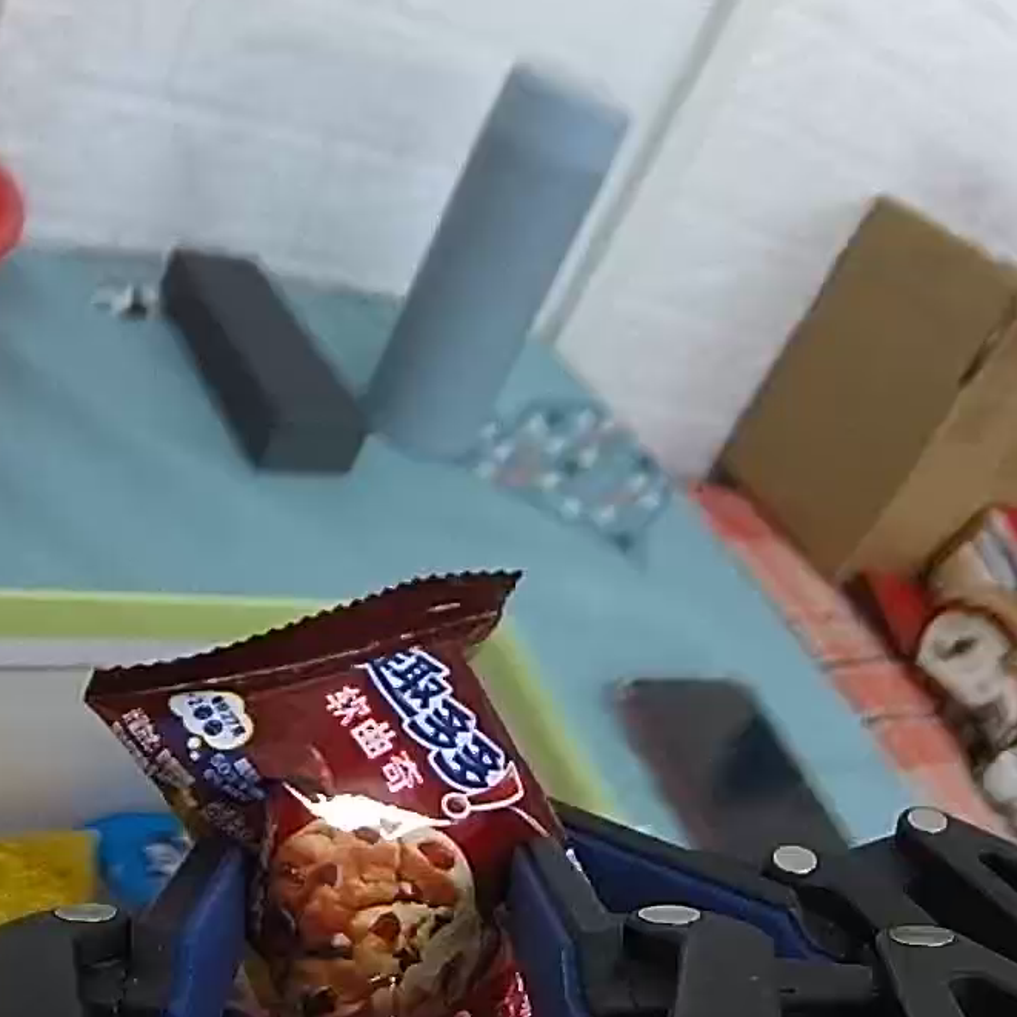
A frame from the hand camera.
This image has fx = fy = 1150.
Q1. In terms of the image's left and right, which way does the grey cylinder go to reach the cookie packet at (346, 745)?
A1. left

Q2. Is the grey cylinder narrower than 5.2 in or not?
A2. yes

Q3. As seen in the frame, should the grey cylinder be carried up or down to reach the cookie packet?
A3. down

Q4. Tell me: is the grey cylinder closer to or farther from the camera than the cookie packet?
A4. farther

